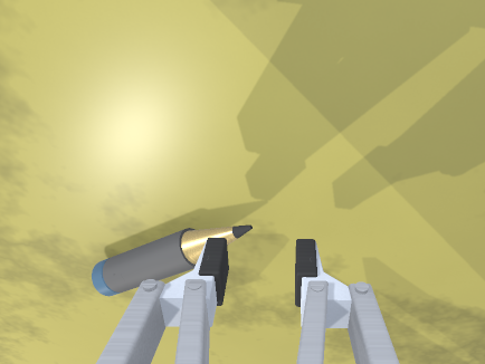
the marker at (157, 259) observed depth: 7.8 inches
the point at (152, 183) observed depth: 7.5 inches
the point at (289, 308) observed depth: 9.5 inches
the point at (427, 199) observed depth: 6.7 inches
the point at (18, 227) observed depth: 8.9 inches
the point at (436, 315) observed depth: 8.9 inches
